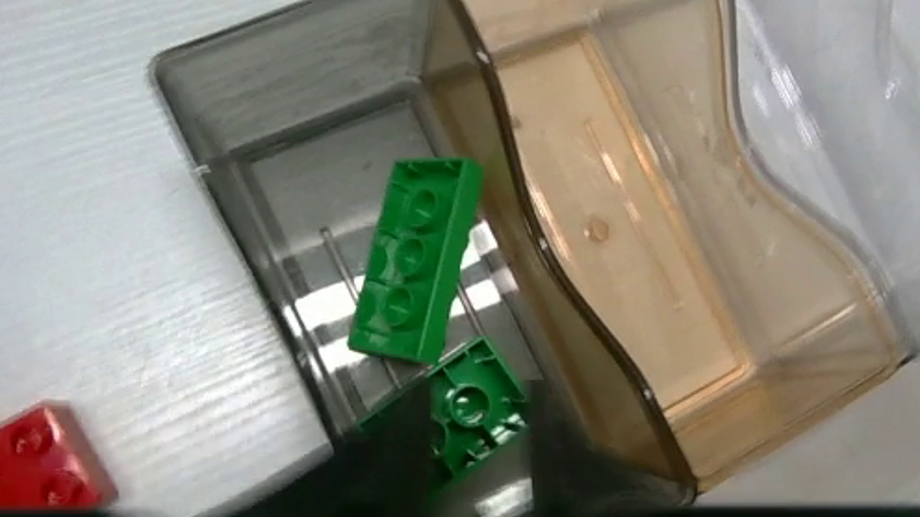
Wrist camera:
(1) Must the jaws be moved left so they line up with the red lego located at (34, 462)? Reply YES or NO.
Solution: YES
(2) I need to center on the green lego located at (431, 202). Shift left or right?
Solution: left
